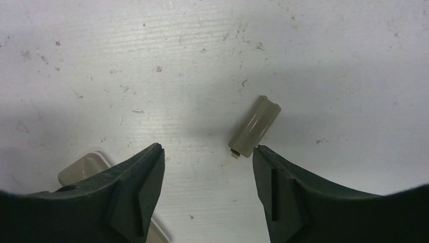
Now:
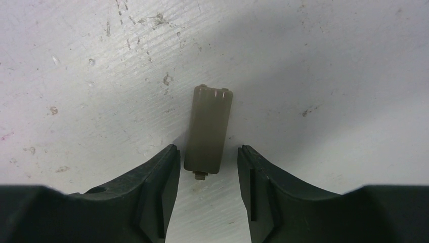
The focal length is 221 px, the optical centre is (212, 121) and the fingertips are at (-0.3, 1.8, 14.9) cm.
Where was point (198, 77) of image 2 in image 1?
[264, 90]
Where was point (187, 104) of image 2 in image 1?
[249, 104]
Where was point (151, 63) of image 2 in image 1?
[240, 68]
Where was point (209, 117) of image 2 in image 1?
[260, 118]
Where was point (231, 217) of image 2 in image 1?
[237, 197]
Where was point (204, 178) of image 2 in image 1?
[237, 157]
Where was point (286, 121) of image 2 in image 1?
[304, 142]
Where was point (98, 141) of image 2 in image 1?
[176, 102]
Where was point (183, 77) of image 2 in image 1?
[255, 85]
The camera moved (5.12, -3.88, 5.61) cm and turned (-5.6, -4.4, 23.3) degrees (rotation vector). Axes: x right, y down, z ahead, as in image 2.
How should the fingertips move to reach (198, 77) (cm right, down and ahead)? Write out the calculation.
Match in image 1: (264, 90)
Lens distortion: small
Without the rotation = (264, 90) rotated by (5.6, 4.4, -23.3) degrees = (261, 45)
Shift in x = 261 - 198 = 63 px
Pixels from centre = 261 - 212 = 49 px
Depth = (focal length * move right - pixels from centre * move ahead) / shift = (221 * 5.12 - 49 * 5.61) / 63 = (1131.52 - 274.89) / 63 = 856.63 / 63 = 13.6 cm
Right of the camera = (x - centre x) * depth / focal length = (198 - 212) * 13.6 / 221 = -0.9 cm
Down from the camera = (y - centre y) * depth / focal length = (77 - 121) * 13.6 / 221 = -2.7 cm
From the fingertips = (right, down, depth) - fingertips = (-0.9, -2.7, 13.6) - (-0.3, 1.8, 14.9) = (-0.6, -4.5, -1.3) cm
Between the fingers? no
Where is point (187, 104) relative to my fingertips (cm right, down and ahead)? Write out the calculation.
Match in image 1: (249, 104)
Lens distortion: small
Without the rotation = (249, 104) rotated by (5.6, 4.4, -23.3) degrees = (252, 65)
Shift in x = 252 - 187 = 65 px
Pixels from centre = 252 - 212 = 40 px
Depth = (focal length * move right - pixels from centre * move ahead) / shift = (221 * 5.12 - 40 * 5.61) / 65 = (1131.52 - 224.4) / 65 = 907.12 / 65 = 14.0 cm
Right of the camera = (x - centre x) * depth / focal length = (187 - 212) * 14.0 / 221 = -1.6 cm
Down from the camera = (y - centre y) * depth / focal length = (104 - 121) * 14.0 / 221 = -1.1 cm
From the fingertips = (right, down, depth) - fingertips = (-1.6, -1.1, 14.0) - (-0.3, 1.8, 14.9) = (-1.3, -2.9, -0.9) cm
Between the fingers? no
